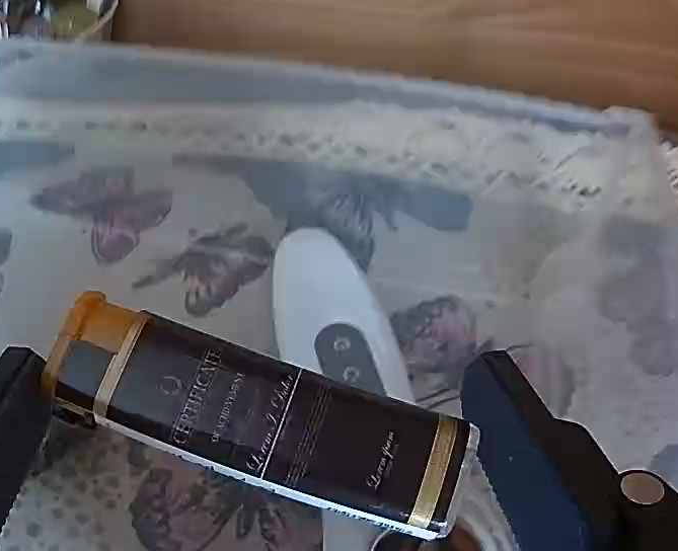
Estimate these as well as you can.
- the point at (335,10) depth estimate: 29.0 cm
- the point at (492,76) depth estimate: 30.6 cm
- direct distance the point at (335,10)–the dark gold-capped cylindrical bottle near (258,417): 24.4 cm
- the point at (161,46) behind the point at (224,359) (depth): 20.7 cm
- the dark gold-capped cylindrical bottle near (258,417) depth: 10.3 cm
